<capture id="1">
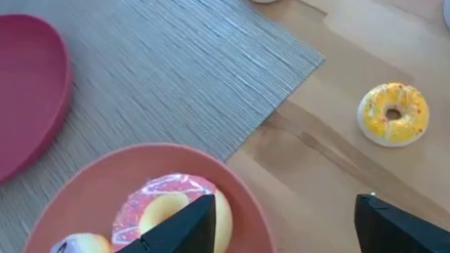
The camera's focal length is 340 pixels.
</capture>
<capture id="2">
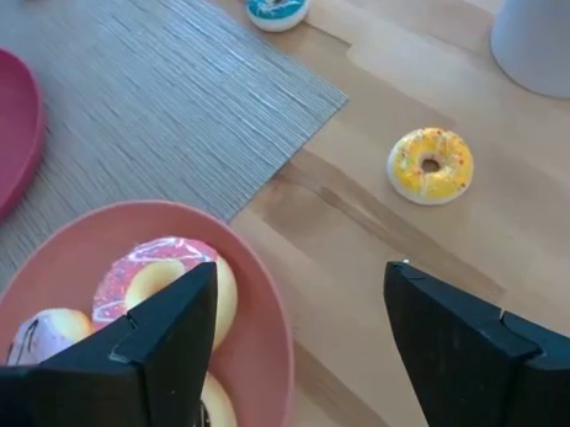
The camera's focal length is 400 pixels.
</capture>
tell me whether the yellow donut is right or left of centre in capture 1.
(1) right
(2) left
1
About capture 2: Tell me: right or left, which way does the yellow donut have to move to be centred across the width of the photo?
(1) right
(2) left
2
